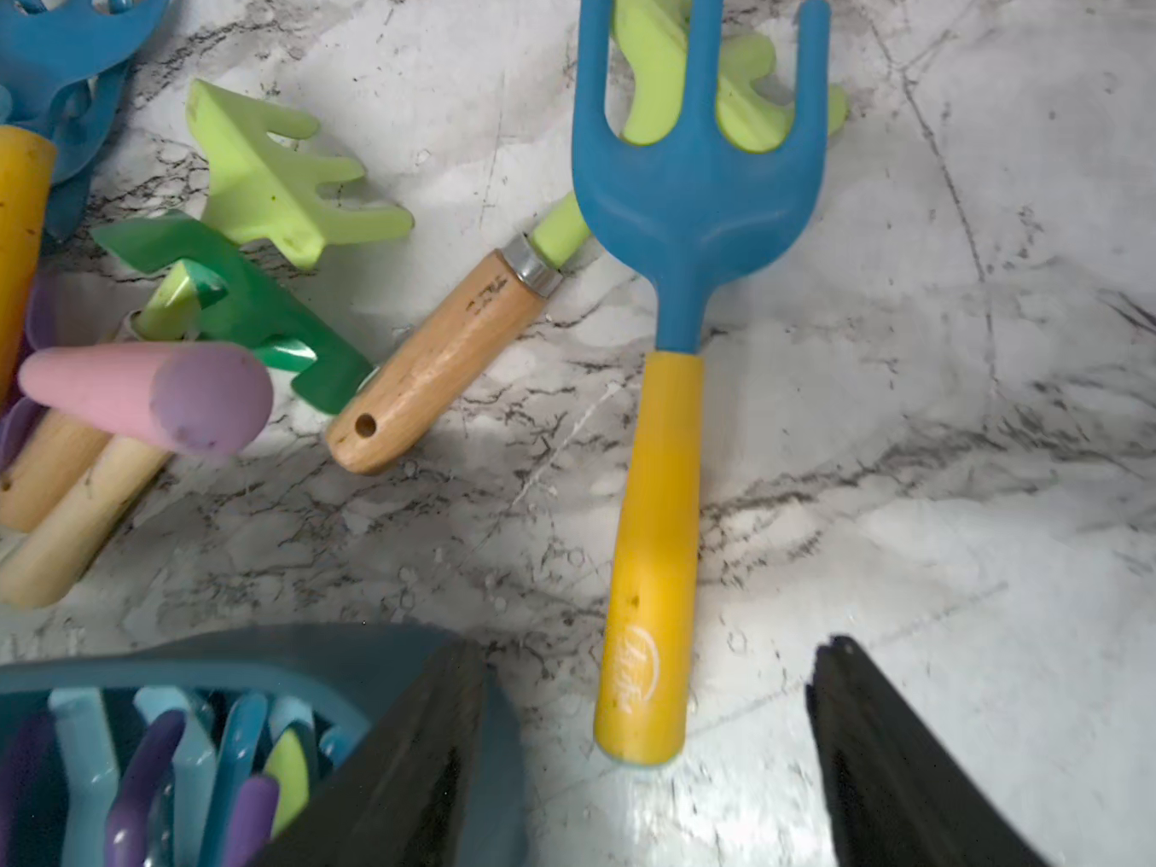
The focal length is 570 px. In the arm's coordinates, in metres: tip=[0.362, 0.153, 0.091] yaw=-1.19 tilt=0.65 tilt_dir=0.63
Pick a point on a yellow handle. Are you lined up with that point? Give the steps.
Yellow handle: at (650, 520)
Where the gripper would land if lowered straight down: (689, 594)
Offset right in the image ≈ -0.010 m
Offset up in the image ≈ 0.018 m
Image right, in the arm's axes = (cos(yaw), sin(yaw)) = (cos(-1.19), sin(-1.19)) = (0.372, -0.928)
Image up, in the arm's axes = (-sin(yaw), cos(yaw)) = (0.928, 0.372)
Move = offset right · image right + offset up · image up = -0.010 · (0.372, -0.928) + 0.018 · (0.928, 0.372) = (0.013, 0.016) m
Goal = tip + move = (0.362, 0.153) + (0.013, 0.016) = (0.375, 0.169) m
Length of the move = √(0.013² + 0.016²) = 0.021 m
Lined up (within 0.02 m)? 0.021 ≥ 0.02, so no
